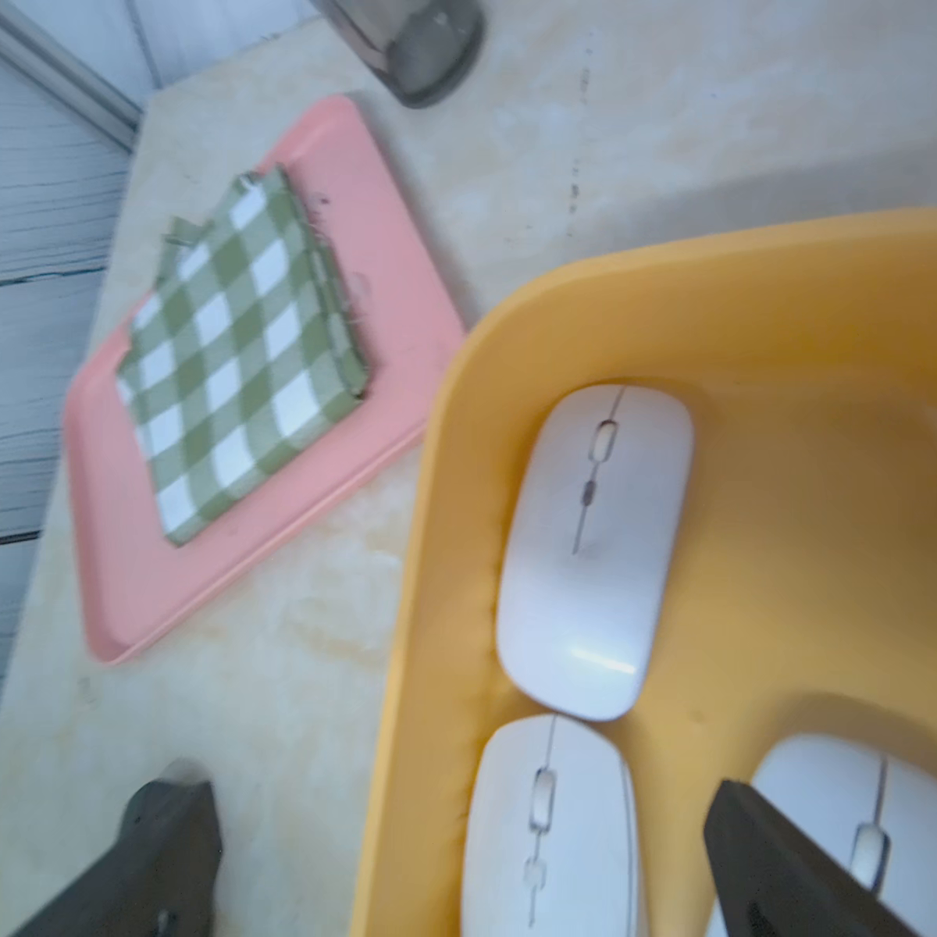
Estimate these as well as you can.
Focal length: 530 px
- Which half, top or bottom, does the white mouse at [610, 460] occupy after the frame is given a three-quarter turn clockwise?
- Top.
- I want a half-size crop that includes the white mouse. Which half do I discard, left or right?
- Left.
